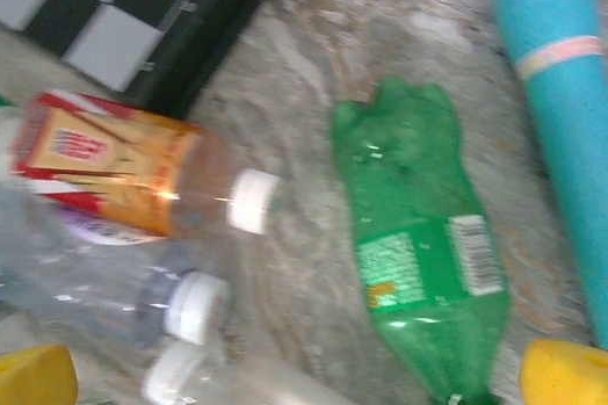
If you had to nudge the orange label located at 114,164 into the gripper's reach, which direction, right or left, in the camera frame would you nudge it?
Right
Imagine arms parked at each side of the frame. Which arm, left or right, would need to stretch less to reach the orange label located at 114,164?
Left
